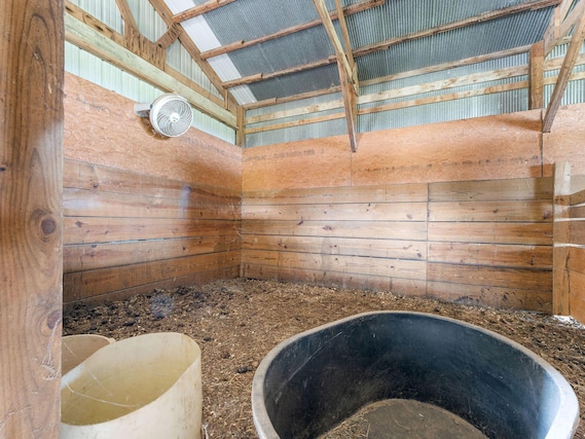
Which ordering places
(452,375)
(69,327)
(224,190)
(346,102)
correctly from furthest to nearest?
(224,190) → (346,102) → (69,327) → (452,375)

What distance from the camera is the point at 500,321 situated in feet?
6.11

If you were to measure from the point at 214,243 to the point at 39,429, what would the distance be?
2451 millimetres

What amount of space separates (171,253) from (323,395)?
6.12 ft

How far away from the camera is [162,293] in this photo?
2.25m

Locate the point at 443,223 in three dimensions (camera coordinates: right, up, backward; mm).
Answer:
(1357, -36, -2318)

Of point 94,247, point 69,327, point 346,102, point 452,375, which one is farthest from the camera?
point 346,102

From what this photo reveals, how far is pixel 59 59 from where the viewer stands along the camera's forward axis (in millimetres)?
503

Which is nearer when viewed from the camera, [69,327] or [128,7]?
[69,327]

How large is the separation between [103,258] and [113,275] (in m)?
0.15

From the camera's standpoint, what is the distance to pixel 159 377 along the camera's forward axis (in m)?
0.90

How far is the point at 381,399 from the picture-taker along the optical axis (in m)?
1.36

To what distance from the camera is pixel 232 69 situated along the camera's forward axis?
2993 millimetres

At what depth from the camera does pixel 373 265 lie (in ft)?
8.47

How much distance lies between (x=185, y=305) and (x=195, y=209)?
996 mm

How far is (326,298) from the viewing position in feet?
7.81

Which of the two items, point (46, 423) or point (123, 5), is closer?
point (46, 423)

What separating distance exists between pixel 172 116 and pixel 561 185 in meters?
3.07

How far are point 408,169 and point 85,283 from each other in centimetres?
280

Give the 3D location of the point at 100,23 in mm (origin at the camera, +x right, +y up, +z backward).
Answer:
(-1462, 1495, -1995)

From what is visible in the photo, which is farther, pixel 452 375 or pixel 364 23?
pixel 364 23

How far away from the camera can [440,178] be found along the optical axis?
2.34 meters

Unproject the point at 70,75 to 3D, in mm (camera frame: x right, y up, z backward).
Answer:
(-1492, 968, -1765)
